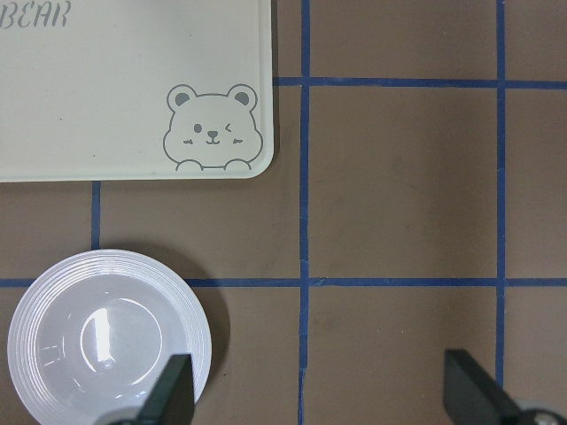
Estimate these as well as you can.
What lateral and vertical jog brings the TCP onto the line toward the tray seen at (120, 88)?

Left: 205 mm / up: 166 mm.

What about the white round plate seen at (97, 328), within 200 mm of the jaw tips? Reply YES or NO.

NO.

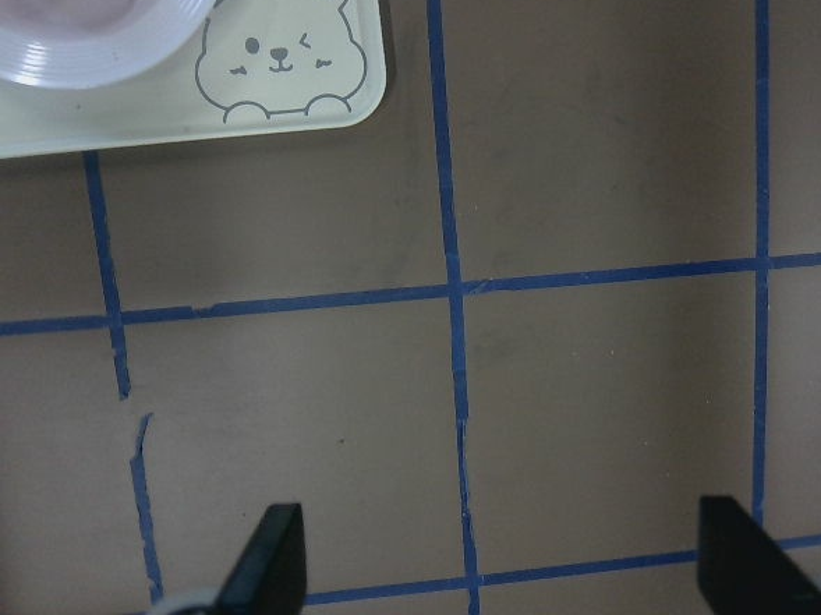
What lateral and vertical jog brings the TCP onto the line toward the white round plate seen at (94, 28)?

Left: 249 mm / up: 194 mm.

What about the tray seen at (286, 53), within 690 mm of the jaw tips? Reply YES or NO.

YES.

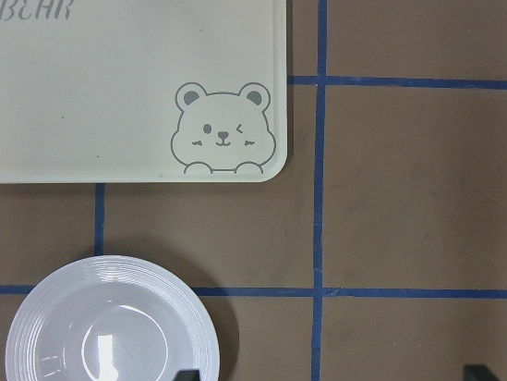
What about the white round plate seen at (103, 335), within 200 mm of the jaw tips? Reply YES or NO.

NO.

